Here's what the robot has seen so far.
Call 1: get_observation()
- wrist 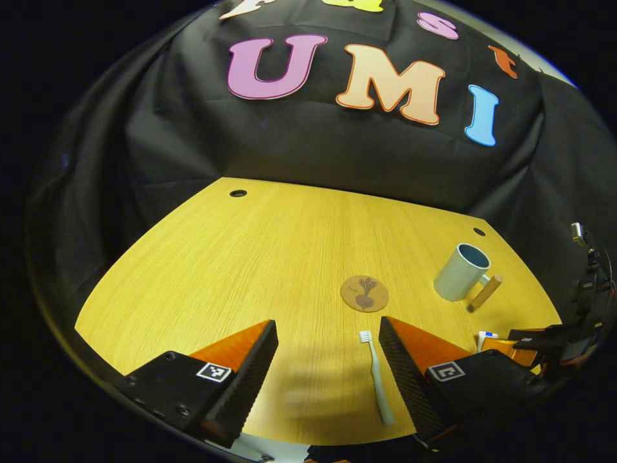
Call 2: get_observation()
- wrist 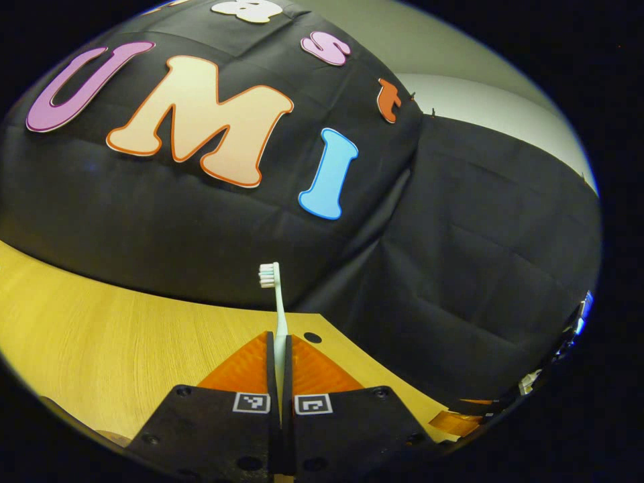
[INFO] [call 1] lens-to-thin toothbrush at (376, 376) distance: 0.182 m
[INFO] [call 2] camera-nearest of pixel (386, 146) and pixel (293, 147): Pixel (293, 147)
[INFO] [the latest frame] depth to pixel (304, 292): 0.634 m
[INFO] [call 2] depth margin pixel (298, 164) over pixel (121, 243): 0.220 m
